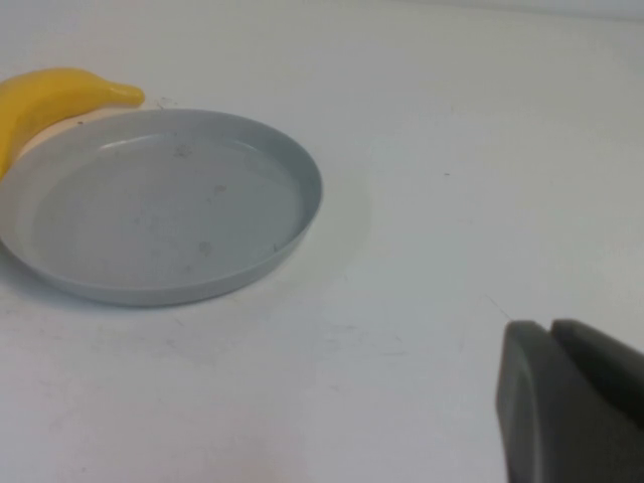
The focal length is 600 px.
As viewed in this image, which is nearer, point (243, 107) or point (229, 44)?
point (243, 107)

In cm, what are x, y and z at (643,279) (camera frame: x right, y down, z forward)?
(18.8, 1.8, 34.7)

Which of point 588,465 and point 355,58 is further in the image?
point 355,58

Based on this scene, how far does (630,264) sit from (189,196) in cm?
26.4

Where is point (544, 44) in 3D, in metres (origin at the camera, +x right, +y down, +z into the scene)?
(0.233, -0.205, 0.615)

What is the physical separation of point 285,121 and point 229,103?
0.048m

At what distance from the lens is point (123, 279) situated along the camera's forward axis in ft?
1.023

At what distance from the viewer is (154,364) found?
27.4 centimetres

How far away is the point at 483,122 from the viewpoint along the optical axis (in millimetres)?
477

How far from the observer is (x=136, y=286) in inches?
12.16

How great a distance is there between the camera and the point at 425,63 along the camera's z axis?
0.554m

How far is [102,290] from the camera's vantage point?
290 mm

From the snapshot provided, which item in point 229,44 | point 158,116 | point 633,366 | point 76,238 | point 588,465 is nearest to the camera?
point 588,465

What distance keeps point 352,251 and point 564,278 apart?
0.119 metres

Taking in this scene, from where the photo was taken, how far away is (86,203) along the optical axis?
356 millimetres

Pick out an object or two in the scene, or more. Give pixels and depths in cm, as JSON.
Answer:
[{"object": "grey plate", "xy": [302, 216], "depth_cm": 36.1}]

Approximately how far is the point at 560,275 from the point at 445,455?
0.145m

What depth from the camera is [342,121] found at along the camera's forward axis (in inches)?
18.04
